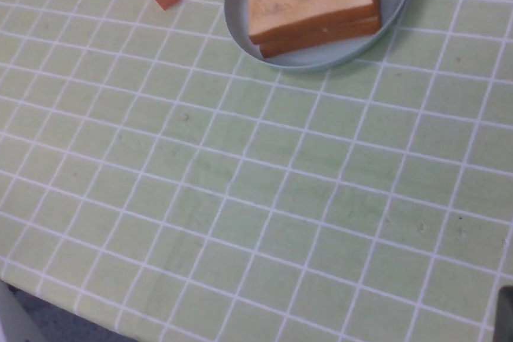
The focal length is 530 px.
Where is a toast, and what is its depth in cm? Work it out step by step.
Location: (300, 3)
Endpoints: (248, 9), (377, 5)
Size in pixels = sqrt((377 - 248)^2 + (9 - 5)^2) = 129 px
Actual size ≈ 12.0 cm
Depth = focal length * actual size / size in pixels = 530 * 12.0 / 129 = 49.3 cm
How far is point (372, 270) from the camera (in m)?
0.42
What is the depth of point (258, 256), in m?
0.45
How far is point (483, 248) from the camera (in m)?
0.40
